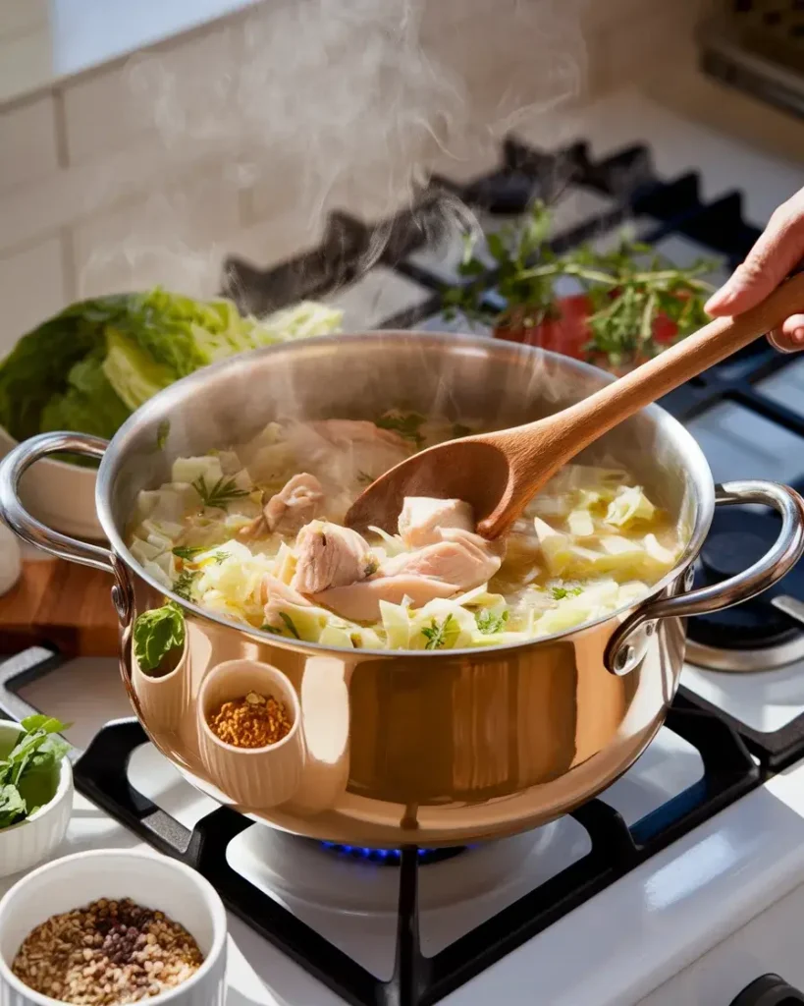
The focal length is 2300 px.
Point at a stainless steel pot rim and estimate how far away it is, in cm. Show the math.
Position in the image: (422, 339)
Endpoints: (100, 470), (714, 495)
Apparent span = sqrt((714 - 100)**2 + (495 - 470)**2) = 615 px
True span ~ 23.7 cm
Distance from the camera = focal length * true span / apparent span = 2300 * 23.7 / 615 = 88.6 cm
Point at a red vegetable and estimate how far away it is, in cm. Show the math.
Position in the image: (569, 332)
Endpoints: (496, 326), (672, 338)
Apparent span = sqrt((672 - 496)**2 + (338 - 326)**2) = 176 px
True span ~ 8.7 cm
Distance from the camera = focal length * true span / apparent span = 2300 * 8.7 / 176 = 113.7 cm
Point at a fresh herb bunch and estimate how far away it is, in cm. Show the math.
Position in the image: (601, 281)
Endpoints: (460, 268), (704, 310)
Apparent span = sqrt((704 - 460)**2 + (310 - 268)**2) = 248 px
True span ~ 12.2 cm
Distance from the camera = focal length * true span / apparent span = 2300 * 12.2 / 248 = 113.1 cm
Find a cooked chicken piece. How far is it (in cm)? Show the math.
Position in the image: (379, 591)
Endpoints: (315, 602), (454, 586)
Apparent span = sqrt((454 - 315)**2 + (602 - 586)**2) = 140 px
True span ~ 5.2 cm
Distance from the camera = focal length * true span / apparent span = 2300 * 5.2 / 140 = 85.4 cm
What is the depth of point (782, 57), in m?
1.390
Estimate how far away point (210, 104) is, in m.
1.208
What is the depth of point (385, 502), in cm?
93.8
